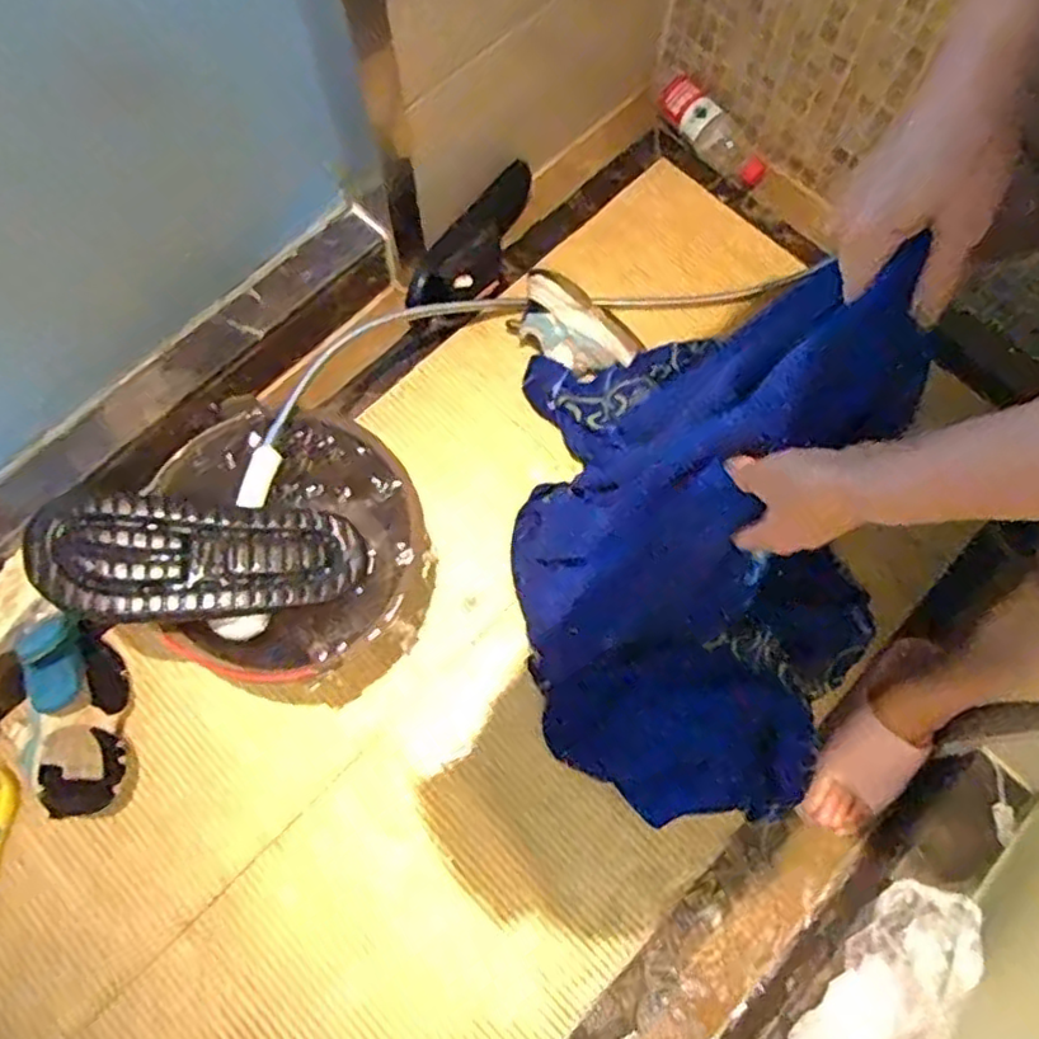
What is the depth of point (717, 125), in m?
1.121
